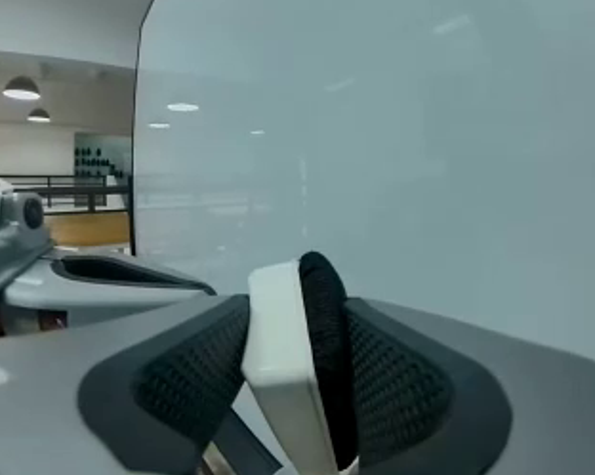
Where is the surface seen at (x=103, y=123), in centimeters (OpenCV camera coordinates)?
(-390.7, -208.3, 479.2)

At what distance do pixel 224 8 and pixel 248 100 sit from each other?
158 mm

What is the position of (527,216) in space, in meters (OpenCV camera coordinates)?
(0.097, -0.004, 0.105)

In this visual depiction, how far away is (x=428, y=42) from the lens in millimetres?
117

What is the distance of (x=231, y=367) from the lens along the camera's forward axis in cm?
10.7

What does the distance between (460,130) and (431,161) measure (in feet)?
0.070

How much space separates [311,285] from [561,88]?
127mm

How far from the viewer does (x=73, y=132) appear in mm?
4799

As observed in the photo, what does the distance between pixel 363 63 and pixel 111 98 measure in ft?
19.719

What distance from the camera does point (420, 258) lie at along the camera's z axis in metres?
0.153

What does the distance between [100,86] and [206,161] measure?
5607 mm

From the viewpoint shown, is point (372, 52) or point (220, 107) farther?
point (220, 107)

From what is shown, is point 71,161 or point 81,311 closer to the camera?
point 81,311

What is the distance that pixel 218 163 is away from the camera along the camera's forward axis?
34.4 centimetres

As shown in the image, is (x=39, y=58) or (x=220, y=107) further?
(x=39, y=58)

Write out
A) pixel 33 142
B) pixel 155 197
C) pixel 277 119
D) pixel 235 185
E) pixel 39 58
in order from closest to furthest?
pixel 277 119
pixel 235 185
pixel 155 197
pixel 39 58
pixel 33 142

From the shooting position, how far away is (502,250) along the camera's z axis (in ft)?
0.383

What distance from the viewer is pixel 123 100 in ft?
14.840

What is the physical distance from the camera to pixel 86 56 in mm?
1850

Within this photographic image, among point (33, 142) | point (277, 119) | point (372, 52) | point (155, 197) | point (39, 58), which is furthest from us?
point (33, 142)

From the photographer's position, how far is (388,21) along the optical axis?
130 millimetres

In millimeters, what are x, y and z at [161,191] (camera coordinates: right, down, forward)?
(-296, -89, 589)

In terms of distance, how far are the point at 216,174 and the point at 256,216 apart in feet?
0.344
